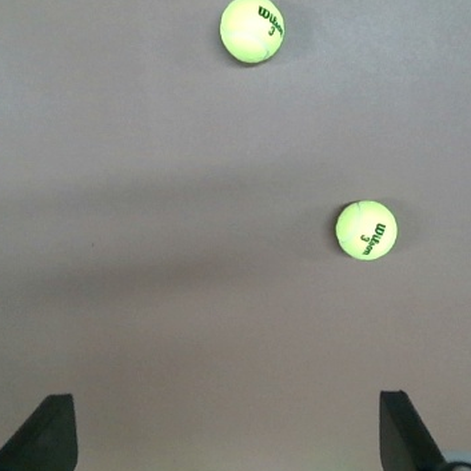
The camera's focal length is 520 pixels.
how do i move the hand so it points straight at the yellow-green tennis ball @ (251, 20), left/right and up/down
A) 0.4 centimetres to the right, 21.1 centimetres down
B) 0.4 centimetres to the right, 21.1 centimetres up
B) 0.4 centimetres to the right, 21.1 centimetres up
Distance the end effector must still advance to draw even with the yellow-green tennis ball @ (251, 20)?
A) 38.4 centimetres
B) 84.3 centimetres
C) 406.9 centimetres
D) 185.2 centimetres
A) 38.4 centimetres
